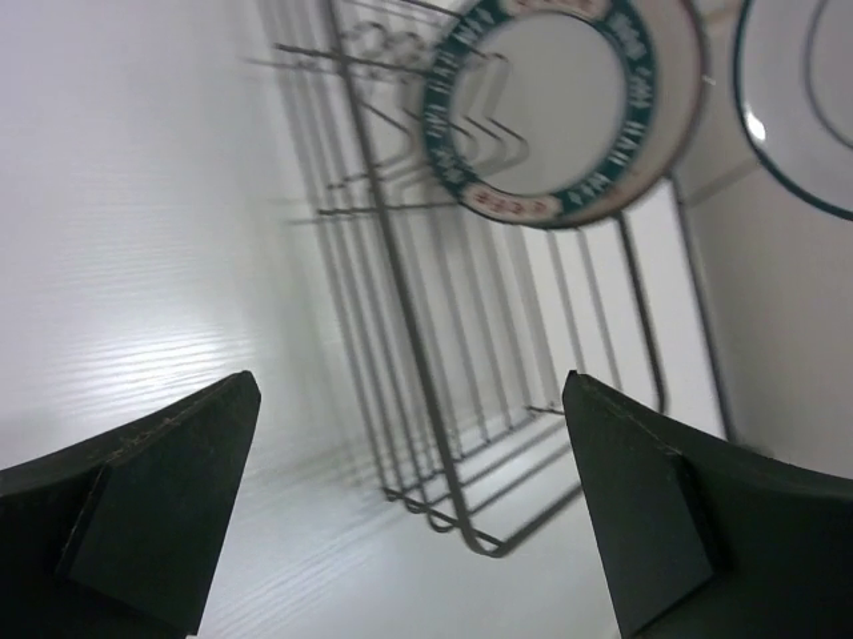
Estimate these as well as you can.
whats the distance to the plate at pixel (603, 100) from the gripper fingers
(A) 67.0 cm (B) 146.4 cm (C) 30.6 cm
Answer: (C)
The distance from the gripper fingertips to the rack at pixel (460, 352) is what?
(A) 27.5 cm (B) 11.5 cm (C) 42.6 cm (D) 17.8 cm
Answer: (A)
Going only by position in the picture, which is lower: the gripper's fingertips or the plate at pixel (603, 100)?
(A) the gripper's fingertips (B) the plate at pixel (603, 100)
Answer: (A)
